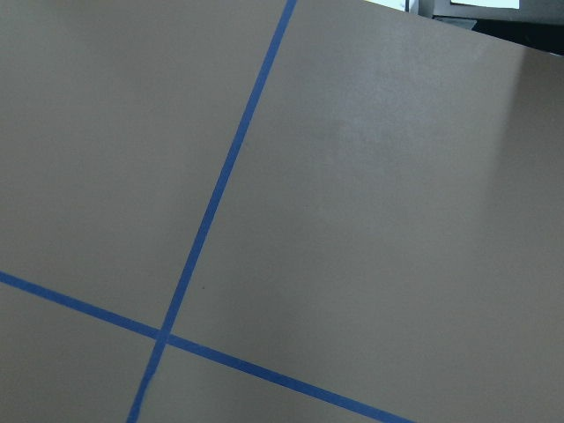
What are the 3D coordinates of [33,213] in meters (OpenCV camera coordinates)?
(-0.255, 0.004, 0.416)

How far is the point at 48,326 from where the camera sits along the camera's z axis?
0.399 meters

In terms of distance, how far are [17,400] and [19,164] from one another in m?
0.235

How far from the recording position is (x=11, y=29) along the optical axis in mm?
447

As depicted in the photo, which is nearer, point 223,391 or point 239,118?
point 223,391

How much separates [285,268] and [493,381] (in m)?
0.221

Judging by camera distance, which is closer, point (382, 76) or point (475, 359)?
point (475, 359)

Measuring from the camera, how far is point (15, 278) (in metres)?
0.407

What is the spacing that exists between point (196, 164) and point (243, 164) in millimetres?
48

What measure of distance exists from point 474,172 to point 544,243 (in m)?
0.095

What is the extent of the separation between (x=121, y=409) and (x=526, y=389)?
38.1 cm

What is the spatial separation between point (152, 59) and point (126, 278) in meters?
0.232

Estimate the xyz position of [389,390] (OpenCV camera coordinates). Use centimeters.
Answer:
(9.9, 16.9, 38.1)

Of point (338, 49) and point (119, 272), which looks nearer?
point (119, 272)

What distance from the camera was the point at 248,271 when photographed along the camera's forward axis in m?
0.401

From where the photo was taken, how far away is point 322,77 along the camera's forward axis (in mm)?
427

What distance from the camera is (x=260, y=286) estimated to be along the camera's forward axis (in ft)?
1.308

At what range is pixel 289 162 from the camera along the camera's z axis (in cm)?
41.6

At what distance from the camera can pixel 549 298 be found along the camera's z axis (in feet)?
1.276

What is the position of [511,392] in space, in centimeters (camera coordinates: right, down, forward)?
(21.3, 17.0, 37.8)

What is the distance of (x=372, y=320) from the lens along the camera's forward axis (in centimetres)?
39.1
